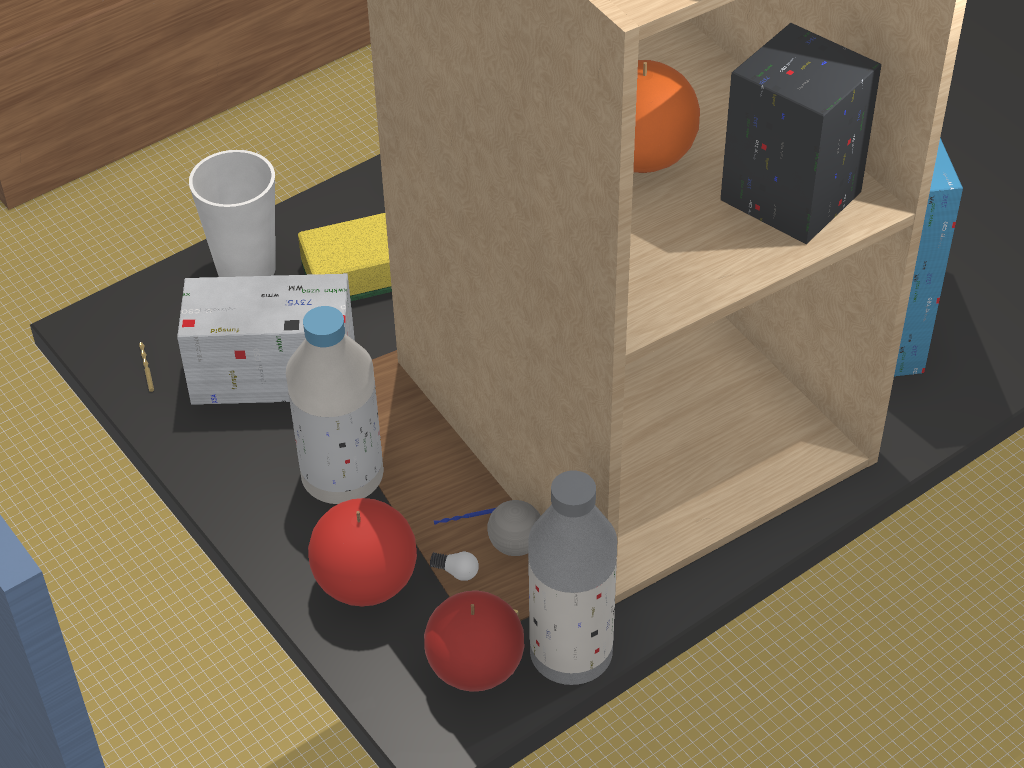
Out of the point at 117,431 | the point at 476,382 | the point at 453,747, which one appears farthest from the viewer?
the point at 117,431

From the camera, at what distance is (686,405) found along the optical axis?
156.9 cm

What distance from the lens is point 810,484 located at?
59.50 inches

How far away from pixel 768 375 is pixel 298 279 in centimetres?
39.4

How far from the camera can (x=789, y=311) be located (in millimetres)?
1539

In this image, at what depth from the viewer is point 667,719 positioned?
7.543ft

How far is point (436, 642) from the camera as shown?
1.363 meters

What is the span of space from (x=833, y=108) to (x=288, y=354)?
51.9cm

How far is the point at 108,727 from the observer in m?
2.303

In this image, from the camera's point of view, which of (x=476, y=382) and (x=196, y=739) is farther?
(x=196, y=739)

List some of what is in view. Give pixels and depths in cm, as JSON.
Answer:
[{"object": "bottle", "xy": [334, 411], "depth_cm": 143.7}, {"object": "cup", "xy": [239, 224], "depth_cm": 161.6}]

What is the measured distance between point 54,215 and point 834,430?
1.694 metres

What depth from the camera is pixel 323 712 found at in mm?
2313

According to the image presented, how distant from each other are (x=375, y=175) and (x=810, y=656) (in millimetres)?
921

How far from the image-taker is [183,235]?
9.461 feet

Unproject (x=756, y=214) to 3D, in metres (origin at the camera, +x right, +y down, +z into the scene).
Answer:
(0.169, -0.117, 1.330)

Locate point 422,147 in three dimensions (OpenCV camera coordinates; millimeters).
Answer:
(-64, -169, 1373)
